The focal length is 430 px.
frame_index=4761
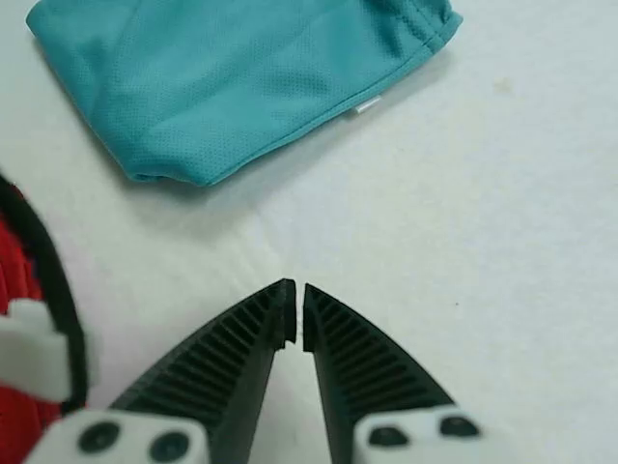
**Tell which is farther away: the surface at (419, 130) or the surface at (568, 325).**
The surface at (419, 130).

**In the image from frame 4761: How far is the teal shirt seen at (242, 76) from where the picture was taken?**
Approx. 18 cm.

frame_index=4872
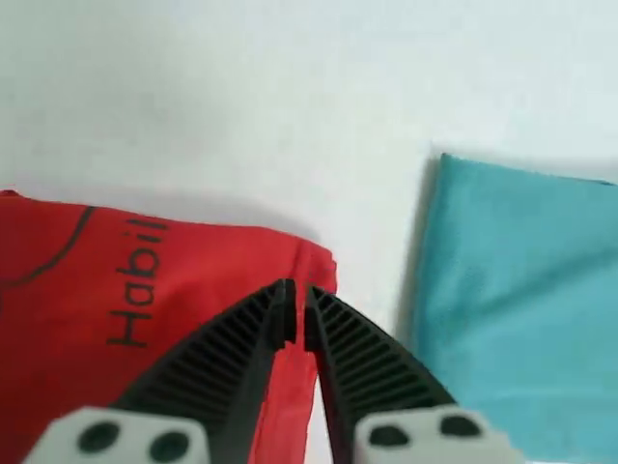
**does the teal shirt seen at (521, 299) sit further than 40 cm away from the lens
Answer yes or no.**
No.

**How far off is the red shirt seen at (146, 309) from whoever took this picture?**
Approx. 19 cm.

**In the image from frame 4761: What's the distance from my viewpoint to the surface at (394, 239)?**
Approx. 17 cm.

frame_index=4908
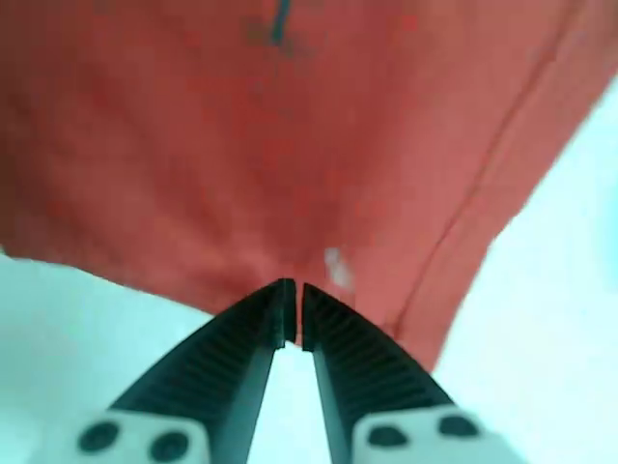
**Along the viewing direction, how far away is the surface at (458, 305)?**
Approx. 17 cm.

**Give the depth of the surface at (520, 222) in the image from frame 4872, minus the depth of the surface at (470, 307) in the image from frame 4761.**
5 cm.

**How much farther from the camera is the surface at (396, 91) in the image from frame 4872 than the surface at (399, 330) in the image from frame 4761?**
5 cm.

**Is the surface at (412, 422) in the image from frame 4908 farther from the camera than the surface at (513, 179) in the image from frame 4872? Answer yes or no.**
No.

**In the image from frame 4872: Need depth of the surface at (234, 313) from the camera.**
Approx. 11 cm.

